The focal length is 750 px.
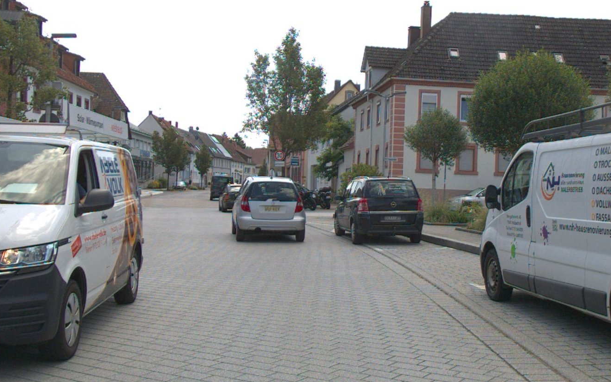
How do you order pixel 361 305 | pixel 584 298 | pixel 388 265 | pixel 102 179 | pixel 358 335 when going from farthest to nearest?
pixel 388 265, pixel 361 305, pixel 102 179, pixel 358 335, pixel 584 298

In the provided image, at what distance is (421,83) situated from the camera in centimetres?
4191

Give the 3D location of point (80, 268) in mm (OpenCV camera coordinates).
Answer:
(-1987, 649, 6732)

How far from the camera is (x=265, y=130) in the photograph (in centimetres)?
4459

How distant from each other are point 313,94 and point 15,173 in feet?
120

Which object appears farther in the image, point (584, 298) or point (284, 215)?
point (284, 215)

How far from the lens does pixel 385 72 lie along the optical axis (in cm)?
4940

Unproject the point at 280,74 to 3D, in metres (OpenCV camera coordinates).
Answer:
(-1.42, -6.34, 42.62)

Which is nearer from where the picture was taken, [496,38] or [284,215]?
[284,215]

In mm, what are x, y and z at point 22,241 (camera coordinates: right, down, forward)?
(-2330, 398, 6301)

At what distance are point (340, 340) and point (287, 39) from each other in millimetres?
38962

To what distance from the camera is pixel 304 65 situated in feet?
150

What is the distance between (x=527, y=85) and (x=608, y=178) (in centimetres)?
1232

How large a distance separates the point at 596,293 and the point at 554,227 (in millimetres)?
1065

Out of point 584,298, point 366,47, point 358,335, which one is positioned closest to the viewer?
point 584,298

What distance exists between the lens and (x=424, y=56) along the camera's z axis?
43.2 meters

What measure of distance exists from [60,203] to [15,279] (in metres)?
0.86

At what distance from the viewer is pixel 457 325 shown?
803 cm

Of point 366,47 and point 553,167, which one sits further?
point 366,47

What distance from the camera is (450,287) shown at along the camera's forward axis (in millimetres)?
10537

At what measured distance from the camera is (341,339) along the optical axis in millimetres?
7266

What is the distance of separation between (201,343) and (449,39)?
131 ft

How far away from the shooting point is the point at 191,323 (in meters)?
8.14
